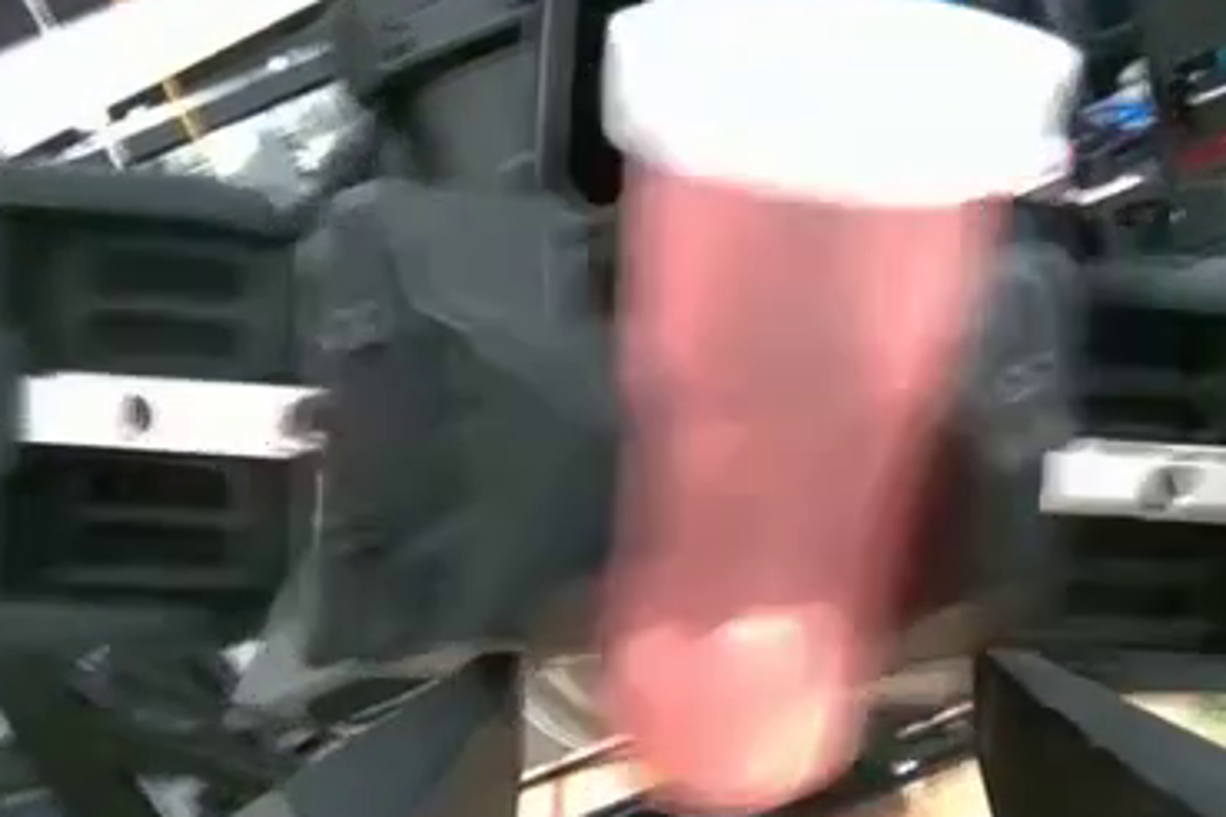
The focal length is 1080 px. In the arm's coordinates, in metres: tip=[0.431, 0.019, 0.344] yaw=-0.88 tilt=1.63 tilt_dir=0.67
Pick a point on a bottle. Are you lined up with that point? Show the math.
Bottle: pixel (815, 410)
Spot straight below the gripper: below the image
Offset right in the image: about 0.013 m
Offset up in the image: about -0.012 m (as if seen from straight overhead; perspective puts the point's pixel above the landing spot)
Image right, in the arm's axes = (cos(yaw), sin(yaw)) = (cos(-0.88), sin(-0.88)) = (0.637, -0.771)
Image up, in the arm's axes = (-sin(yaw), cos(yaw)) = (0.771, 0.637)
Move = offset right * image right + offset up * image up = 0.013 * (0.637, -0.771) + (-0.012) * (0.771, 0.637) = (-0.001, -0.018) m
Target = tip + move = (0.431, 0.019) + (-0.001, -0.018) = (0.430, 0.001) m
Distance to move = sqrt((-0.001)^2 + (-0.018)^2) = 0.018 m
Lined up (within 0.02 m)? 0.018 < 0.02, so yes
